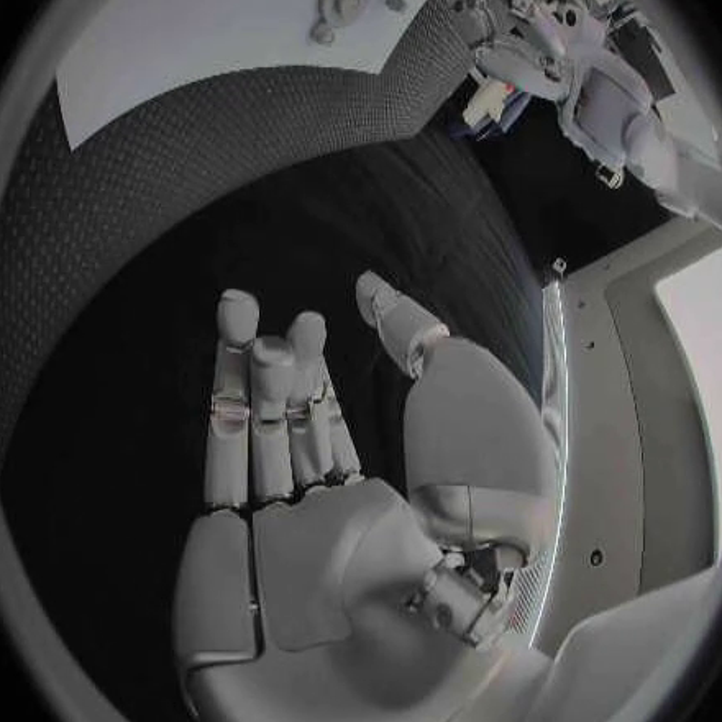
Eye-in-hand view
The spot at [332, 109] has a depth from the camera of 0.25 metres.
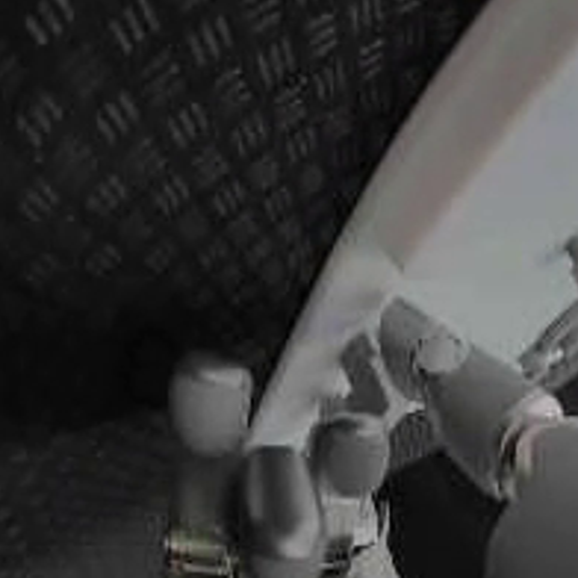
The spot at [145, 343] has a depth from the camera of 0.10 metres.
